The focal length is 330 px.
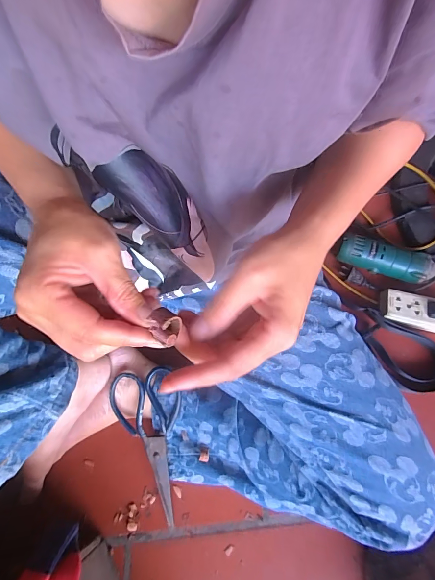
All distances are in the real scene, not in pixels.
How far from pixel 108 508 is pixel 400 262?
57.5cm

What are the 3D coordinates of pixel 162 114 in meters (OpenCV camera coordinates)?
(-0.037, -0.119, 0.223)

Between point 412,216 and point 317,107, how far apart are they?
0.482 meters

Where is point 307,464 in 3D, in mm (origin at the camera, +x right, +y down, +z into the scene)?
(98, 189, 357)

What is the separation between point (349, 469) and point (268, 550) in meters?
0.204

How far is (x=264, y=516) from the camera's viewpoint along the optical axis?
1.499 feet

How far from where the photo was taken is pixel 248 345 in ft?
0.680

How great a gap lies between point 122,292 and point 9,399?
0.189m

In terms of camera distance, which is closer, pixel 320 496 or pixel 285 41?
pixel 285 41

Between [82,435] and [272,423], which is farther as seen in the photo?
[82,435]

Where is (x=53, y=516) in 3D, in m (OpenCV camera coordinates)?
(-0.219, 0.301, 0.438)

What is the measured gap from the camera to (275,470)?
0.387m

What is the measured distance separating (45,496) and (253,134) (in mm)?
518

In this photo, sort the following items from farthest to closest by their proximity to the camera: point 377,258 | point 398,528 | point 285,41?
point 377,258 → point 398,528 → point 285,41

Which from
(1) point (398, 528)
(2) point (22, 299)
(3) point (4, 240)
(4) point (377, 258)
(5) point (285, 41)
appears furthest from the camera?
(4) point (377, 258)

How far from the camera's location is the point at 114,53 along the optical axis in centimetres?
20.5

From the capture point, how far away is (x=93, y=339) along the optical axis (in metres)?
0.194

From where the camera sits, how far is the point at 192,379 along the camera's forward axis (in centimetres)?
19.8

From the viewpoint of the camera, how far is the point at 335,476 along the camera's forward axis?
0.343 m

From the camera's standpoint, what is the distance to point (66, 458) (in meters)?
0.475

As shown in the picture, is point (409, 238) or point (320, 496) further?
point (409, 238)

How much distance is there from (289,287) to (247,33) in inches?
5.36

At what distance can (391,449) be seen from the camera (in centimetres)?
34.0
